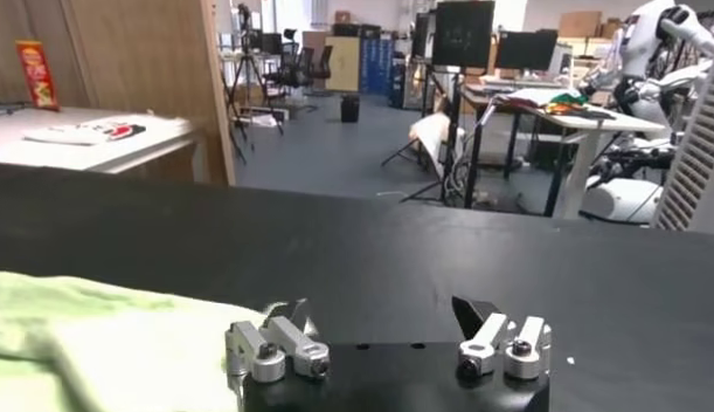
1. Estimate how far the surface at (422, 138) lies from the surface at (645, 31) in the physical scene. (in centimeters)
153.7 cm
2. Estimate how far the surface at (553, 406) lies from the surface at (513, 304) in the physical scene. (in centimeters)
12.2 cm
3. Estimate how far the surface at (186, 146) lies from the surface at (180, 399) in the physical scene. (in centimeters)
113.6 cm
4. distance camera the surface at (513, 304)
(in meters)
0.392 m
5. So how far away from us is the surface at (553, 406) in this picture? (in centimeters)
28.2 cm
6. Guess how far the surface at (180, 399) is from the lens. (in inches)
10.3 in
